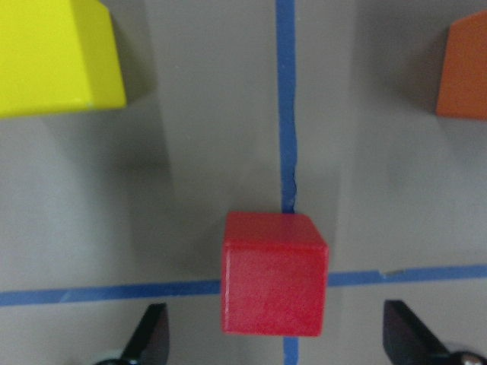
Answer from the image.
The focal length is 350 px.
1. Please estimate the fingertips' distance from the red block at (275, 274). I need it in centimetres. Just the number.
1.6
